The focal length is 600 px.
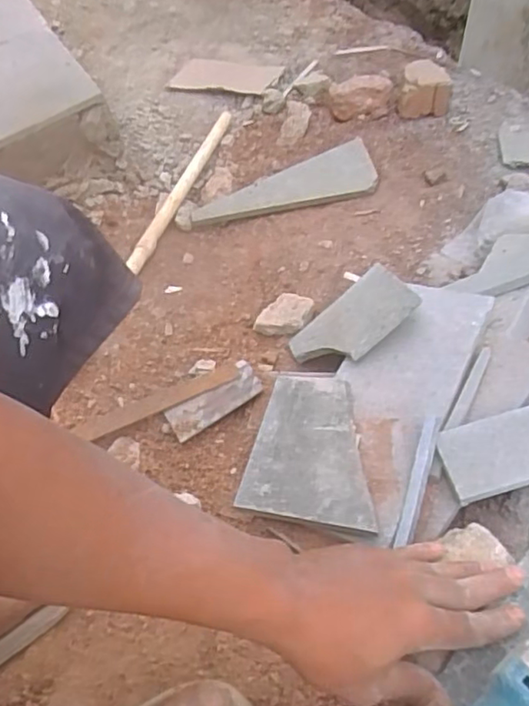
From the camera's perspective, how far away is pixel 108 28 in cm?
140.5

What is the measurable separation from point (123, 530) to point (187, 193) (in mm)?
758

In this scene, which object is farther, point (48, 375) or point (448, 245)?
point (448, 245)

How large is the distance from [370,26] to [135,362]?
92.6 cm

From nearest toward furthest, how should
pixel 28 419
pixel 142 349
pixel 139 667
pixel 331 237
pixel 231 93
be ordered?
pixel 28 419 < pixel 139 667 < pixel 142 349 < pixel 331 237 < pixel 231 93

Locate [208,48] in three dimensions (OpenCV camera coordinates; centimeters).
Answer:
(-12.1, -66.4, 128.1)

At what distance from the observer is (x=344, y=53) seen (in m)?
1.176

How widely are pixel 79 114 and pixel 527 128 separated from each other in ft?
2.307

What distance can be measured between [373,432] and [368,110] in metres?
0.661

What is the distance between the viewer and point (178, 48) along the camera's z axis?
1298 millimetres

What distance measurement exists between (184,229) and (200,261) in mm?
77

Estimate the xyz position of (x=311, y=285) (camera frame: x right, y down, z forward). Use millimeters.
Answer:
(64, -93, 816)

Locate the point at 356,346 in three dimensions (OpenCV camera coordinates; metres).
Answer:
(0.098, -0.007, 0.638)

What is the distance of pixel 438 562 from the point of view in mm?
439

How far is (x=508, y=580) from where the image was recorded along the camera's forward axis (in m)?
0.418

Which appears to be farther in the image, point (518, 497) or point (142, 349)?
point (142, 349)

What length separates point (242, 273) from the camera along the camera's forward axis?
84.5 cm

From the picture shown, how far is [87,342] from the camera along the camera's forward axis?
1.374ft

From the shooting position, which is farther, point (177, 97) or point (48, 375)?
point (177, 97)

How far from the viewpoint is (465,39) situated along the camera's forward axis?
1.721 m

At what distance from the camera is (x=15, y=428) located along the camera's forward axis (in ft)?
0.941

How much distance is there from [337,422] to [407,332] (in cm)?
13.8

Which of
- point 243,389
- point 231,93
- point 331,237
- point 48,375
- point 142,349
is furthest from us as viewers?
point 231,93
